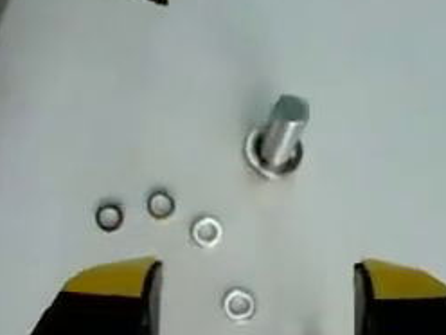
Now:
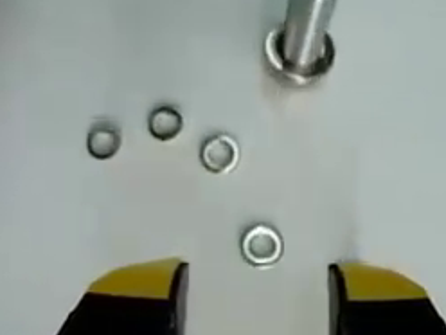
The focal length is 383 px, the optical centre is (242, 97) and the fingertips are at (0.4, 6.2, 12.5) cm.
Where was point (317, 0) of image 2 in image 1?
[291, 125]
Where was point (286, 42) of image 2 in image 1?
[264, 144]
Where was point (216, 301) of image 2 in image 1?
out of view
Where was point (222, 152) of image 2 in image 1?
[208, 231]
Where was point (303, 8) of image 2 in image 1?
[281, 129]
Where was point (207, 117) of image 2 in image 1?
[196, 202]
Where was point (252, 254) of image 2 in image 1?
[230, 311]
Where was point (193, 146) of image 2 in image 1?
[184, 225]
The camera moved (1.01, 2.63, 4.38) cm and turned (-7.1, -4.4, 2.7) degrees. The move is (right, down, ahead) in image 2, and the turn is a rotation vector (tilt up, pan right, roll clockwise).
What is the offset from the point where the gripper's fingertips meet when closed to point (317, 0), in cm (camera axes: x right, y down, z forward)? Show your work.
Match in image 1: (291, 125)
Lens distortion: small
With the camera's turn undone = (291, 125) rotated by (7.1, 4.4, -2.7) degrees = (321, 74)
Shift in y = 74 - 0 = 74 px
Pixels from centre = 74 - 97 = -23 px
Depth = (focal length * move down - pixels from centre * move ahead) / shift = (383 * 2.63 - (-23) * 4.38) / 74 = (1007.29 - (-100.74)) / 74 = 1108.03 / 74 = 15.0 cm
Right of the camera = (x - centre x) * depth / focal length = (317 - 242) * 15.0 / 383 = 2.9 cm
Down from the camera = (y - centre y) * depth / focal length = (0 - 97) * 15.0 / 383 = -3.8 cm
From the fingertips = (right, down, depth) - fingertips = (2.9, -3.8, 15.0) - (0.4, 6.2, 12.5) = (2.5, -10.0, 2.5) cm
Between the fingers? no
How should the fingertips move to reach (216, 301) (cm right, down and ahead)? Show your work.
Match in image 1: out of view, so can't triangulate
Depth by eye ~ 15.3 cm
Right of the camera ~ -1.2 cm
Down from the camera ~ 9.1 cm
From the fingertips = (right, down, depth) - fingertips = (-1.2, 9.1, 15.3) - (0.4, 6.2, 12.5) = (-1.6, 2.9, 2.8) cm
Between the fingers? no
